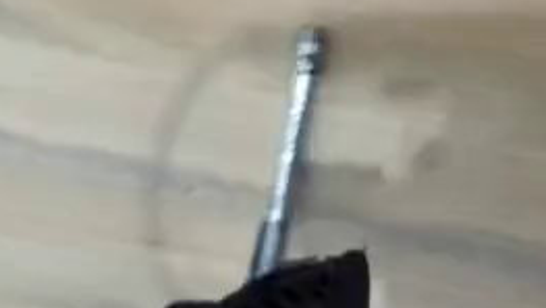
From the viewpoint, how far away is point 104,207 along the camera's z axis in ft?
1.328

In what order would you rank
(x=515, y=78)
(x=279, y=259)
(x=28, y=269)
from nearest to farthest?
(x=515, y=78)
(x=279, y=259)
(x=28, y=269)

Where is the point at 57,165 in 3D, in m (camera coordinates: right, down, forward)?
(-0.109, 0.007, 0.408)

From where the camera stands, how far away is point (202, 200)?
0.395 m

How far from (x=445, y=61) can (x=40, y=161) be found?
213mm

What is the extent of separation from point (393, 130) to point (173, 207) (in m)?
0.120

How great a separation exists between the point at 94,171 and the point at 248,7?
0.378ft

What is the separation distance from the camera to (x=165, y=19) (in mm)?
392

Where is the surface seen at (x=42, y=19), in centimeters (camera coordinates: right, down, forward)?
(-11.3, -6.6, 40.3)

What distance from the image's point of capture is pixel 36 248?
413mm

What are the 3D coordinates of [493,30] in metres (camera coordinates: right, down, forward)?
(0.107, -0.060, 0.362)

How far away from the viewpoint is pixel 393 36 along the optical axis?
371 millimetres

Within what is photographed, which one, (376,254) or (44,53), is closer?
(376,254)

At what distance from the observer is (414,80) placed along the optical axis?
0.371 metres

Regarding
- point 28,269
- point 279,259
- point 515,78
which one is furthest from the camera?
point 28,269

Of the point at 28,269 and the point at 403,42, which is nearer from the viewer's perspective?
the point at 403,42

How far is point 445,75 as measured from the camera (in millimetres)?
368

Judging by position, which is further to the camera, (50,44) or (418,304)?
(50,44)

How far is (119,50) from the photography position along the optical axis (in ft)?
1.303

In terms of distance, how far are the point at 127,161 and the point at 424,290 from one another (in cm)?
16.6

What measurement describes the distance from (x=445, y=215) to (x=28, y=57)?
0.225 meters

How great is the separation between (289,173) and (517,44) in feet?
0.421

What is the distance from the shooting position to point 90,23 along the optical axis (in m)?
0.399
